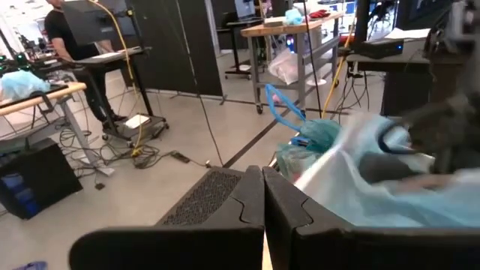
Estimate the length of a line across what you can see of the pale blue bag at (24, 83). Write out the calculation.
Actual size ≈ 19.1 cm
Edges: (22, 70), (27, 97)
Size in pixels = √((27 - 22)² + (97 - 70)²) = 27 px
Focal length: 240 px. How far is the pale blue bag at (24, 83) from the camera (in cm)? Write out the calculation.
Distance = focal length · actual size / size in pixels = 240 · 19.1 / 27 = 169.8 cm
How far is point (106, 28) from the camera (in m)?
2.319
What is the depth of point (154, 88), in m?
4.046
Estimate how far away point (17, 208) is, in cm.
186.9
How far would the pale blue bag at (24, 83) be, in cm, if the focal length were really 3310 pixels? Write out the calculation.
Distance = focal length · actual size / size in pixels = 3310 · 19.1 / 27 = 2341.5 cm
